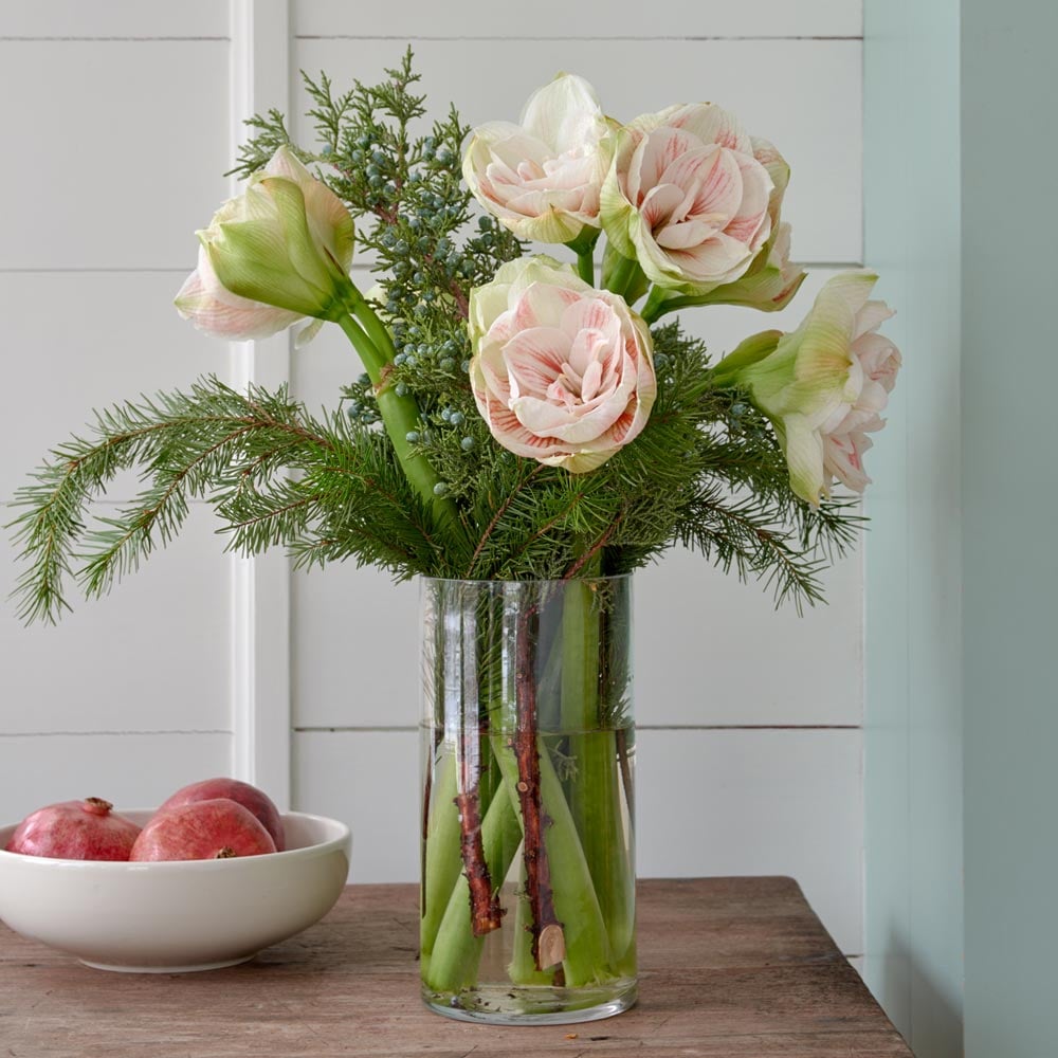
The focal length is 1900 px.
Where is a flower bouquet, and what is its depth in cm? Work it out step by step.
Pixel: (503, 460)
Edge pixels: (495, 127), (510, 1016)
Size in the image = sqrt((510 - 495)^2 + (1016 - 127)^2) = 889 px
Real size ≈ 57.3 cm
Depth = focal length * real size / size in the image = 1900 * 57.3 / 889 = 122.5 cm
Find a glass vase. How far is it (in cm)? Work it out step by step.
Pixel: (528, 799)
Edge pixels: (528, 583), (528, 1021)
Size in the image = 1021 - 583 = 438 px
Real size ≈ 28.4 cm
Depth = focal length * real size / size in the image = 1900 * 28.4 / 438 = 123.2 cm
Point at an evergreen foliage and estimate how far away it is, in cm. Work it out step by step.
Pixel: (362, 472)
Edge pixels: (70, 440), (851, 504)
Size in the image = sqrt((851 - 70)^2 + (504 - 440)^2) = 784 px
Real size ≈ 51.2 cm
Depth = focal length * real size / size in the image = 1900 * 51.2 / 784 = 124.1 cm
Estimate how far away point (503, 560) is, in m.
1.231
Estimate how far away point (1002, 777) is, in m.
1.375
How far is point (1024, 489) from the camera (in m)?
1.379
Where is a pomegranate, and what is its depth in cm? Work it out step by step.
Pixel: (202, 833)
Edge pixels: (137, 838), (267, 831)
Size in the image = sqrt((267 - 137)^2 + (838 - 831)^2) = 130 px
Real size ≈ 9.0 cm
Depth = focal length * real size / size in the image = 1900 * 9.0 / 130 = 131.5 cm
